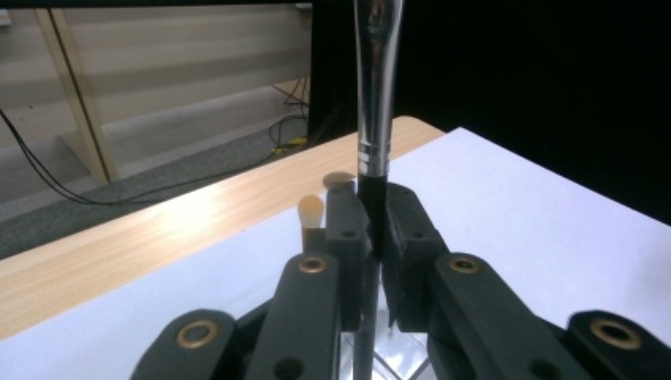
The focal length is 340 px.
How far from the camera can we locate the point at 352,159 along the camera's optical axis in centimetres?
47.8

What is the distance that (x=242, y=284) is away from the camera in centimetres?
27.2

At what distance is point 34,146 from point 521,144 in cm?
159.5

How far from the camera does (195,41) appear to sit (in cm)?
132.9

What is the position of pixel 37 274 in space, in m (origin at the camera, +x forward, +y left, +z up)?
(0.281, 0.246, -0.070)

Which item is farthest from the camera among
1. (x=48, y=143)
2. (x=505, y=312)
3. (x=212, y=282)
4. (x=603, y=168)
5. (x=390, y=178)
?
(x=48, y=143)

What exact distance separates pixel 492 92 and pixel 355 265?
45.63 inches

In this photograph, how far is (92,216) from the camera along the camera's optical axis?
1253 mm

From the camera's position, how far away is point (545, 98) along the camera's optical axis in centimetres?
97.1

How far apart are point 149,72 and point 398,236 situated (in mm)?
1451

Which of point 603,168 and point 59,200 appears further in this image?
point 59,200

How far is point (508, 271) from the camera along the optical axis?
1.054 ft

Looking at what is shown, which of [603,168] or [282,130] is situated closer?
[603,168]

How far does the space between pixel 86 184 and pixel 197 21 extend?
77.8cm

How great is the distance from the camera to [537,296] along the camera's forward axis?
0.987 ft

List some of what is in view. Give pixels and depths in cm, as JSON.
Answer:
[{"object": "silver metal ferrule", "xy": [375, 119], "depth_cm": 8.2}]

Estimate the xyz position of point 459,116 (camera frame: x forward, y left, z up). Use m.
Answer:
(1.195, -0.432, 0.257)

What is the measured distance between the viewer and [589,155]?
3.069 ft
